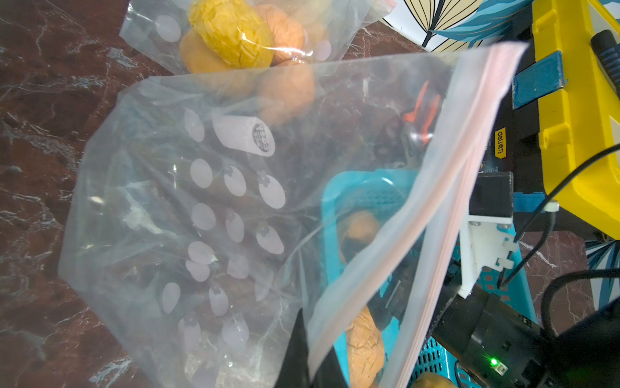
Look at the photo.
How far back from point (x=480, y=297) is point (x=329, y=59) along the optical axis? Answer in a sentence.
The depth gap between point (x=480, y=297) and the farther point (x=329, y=59) is 10.7 cm.
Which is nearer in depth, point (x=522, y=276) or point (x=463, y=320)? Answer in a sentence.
Measured from the camera, the closer of point (x=522, y=276) and point (x=463, y=320) is point (x=463, y=320).
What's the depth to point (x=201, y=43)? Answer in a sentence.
From the lens, point (x=201, y=43) is about 23.2 cm away.
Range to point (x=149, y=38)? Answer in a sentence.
In camera coordinates, point (x=149, y=38) has a depth of 24.4 cm.
